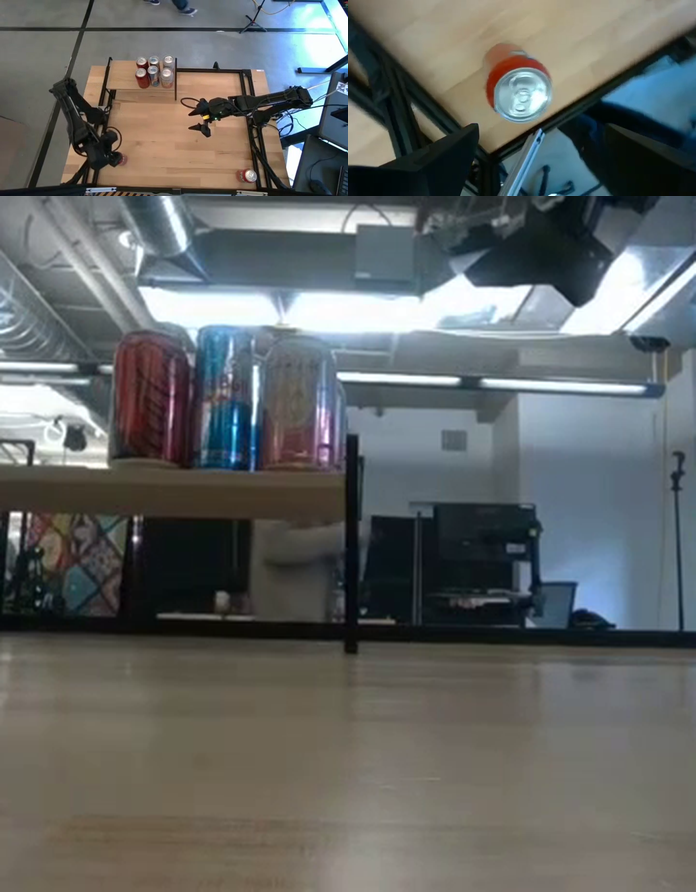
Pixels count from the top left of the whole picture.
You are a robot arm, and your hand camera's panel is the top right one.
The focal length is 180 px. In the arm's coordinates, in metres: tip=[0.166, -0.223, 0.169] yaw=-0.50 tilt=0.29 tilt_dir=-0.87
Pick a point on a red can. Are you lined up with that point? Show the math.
Red can: at (517, 89)
Spot straight below the gripper: (518, 94)
Gap right in the picture ≈ 0.001 m
Gap up in the picture ≈ 0.005 m
Picture right, in the arm's axes = (cos(yaw), sin(yaw)) = (cos(-0.50), sin(-0.50)) = (0.878, -0.479)
Picture up, in the arm's axes = (-sin(yaw), cos(yaw)) = (0.479, 0.878)
Move = gap right × picture right + gap up × picture up = 0.001 × (0.878, -0.479) + 0.005 × (0.479, 0.878) = (0.003, 0.004) m
New position = tip + move = (0.166, -0.223) + (0.003, 0.004) = (0.169, -0.219) m
Distance to move = √(0.003² + 0.004²) = 0.005 m
Lined up (within 0.02 m)? 0.005 < 0.02, so yes
